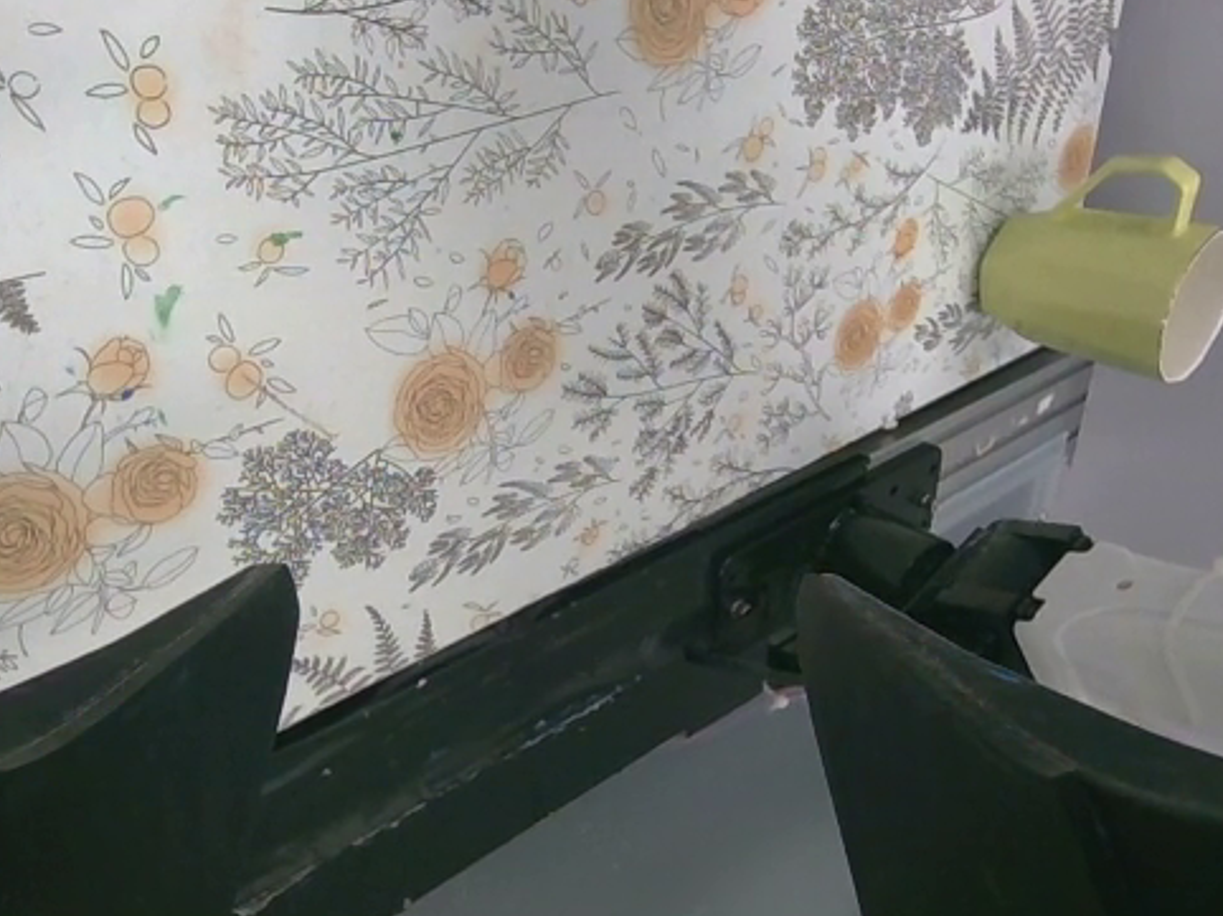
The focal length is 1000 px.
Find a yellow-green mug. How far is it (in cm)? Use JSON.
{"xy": [1125, 290], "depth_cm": 50.4}
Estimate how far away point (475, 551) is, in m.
0.408
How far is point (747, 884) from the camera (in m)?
0.679
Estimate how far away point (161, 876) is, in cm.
10.1
